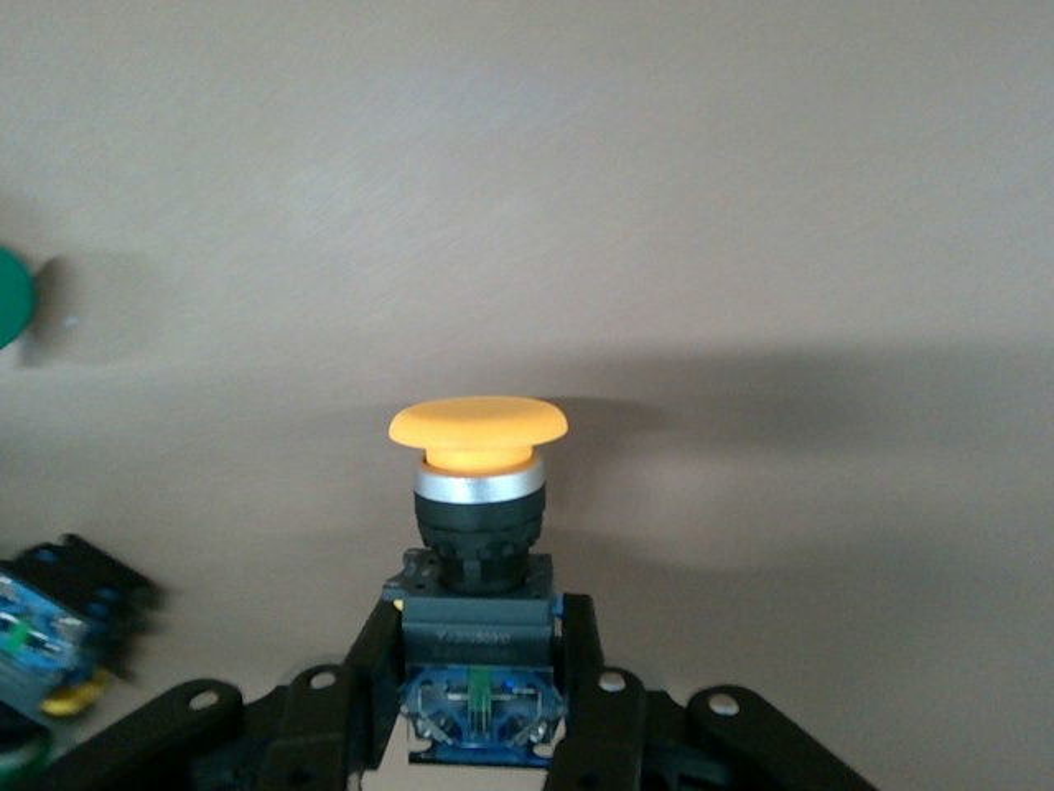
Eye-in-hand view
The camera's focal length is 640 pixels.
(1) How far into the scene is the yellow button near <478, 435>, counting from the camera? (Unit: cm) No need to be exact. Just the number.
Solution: 13
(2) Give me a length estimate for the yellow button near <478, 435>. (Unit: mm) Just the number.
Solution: 36
